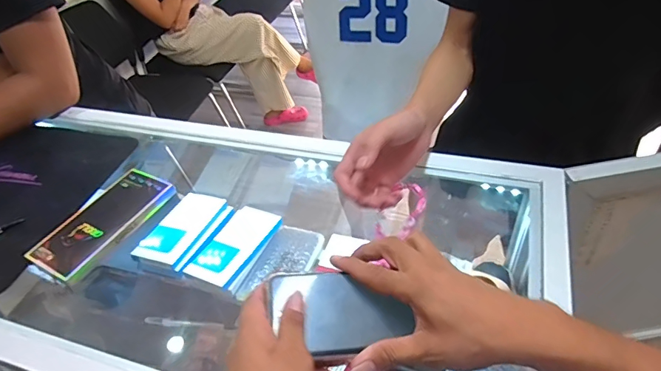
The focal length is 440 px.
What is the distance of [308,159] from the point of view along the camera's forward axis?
2.170 feet

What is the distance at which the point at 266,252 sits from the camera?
0.74m

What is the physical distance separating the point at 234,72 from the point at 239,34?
350 millimetres

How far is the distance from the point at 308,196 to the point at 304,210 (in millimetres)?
28

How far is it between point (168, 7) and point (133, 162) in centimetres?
144.6

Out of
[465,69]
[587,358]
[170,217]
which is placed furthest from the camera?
[170,217]

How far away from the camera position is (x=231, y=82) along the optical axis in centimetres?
244.7

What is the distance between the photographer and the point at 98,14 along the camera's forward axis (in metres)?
2.08

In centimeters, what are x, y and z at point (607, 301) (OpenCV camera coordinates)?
(91.8, 38.4, 145.9)

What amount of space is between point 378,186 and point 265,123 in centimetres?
212.2

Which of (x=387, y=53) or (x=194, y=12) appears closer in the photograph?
(x=387, y=53)

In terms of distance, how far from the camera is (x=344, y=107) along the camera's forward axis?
3.719 ft

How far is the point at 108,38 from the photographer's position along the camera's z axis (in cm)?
214.8

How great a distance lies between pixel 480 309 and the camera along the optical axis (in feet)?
1.11

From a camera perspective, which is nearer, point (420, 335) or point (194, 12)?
point (420, 335)

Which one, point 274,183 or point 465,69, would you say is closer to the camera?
point 465,69

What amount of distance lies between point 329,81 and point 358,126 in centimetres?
13.6

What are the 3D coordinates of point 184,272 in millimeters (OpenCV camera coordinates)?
(-234, 139, 707)

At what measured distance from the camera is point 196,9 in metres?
2.23

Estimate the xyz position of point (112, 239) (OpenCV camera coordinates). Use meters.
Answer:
(-0.264, 0.066, 0.534)

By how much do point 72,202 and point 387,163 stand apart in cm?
43.8

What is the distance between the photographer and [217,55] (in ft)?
7.22

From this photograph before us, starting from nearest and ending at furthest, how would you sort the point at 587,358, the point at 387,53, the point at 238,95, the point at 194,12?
1. the point at 587,358
2. the point at 387,53
3. the point at 194,12
4. the point at 238,95
